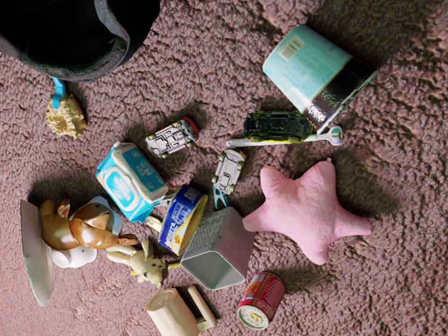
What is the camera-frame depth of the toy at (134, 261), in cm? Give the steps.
Edge pixels: (109, 247), (160, 288)
Real span parallel to the image plane ~ 13.7 cm
Span in pixels = sqrt((160 - 109)**2 + (288 - 247)**2) = 65 px
Focal length ~ 550 px
Depth = focal length * real span / span in pixels = 550 * 13.7 / 65 = 115.9 cm
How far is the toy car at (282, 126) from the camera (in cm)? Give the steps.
Edge pixels: (243, 126), (313, 127)
Real span parallel to the image plane ~ 10.6 cm
Span in pixels = sqrt((313 - 243)**2 + (127 - 126)**2) = 70 px
Depth = focal length * real span / span in pixels = 550 * 10.6 / 70 = 83.3 cm
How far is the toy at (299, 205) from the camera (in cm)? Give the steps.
Edge pixels: (242, 223), (371, 223)
Real span parallel to the image plane ~ 20.4 cm
Span in pixels = 371 - 242 = 129 px
Depth = focal length * real span / span in pixels = 550 * 20.4 / 129 = 87.0 cm
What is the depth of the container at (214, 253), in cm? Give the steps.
Edge pixels: (218, 210), (218, 289)
Real span parallel to the image plane ~ 14.0 cm
Span in pixels = 289 - 210 = 79 px
Depth = focal length * real span / span in pixels = 550 * 14.0 / 79 = 97.5 cm
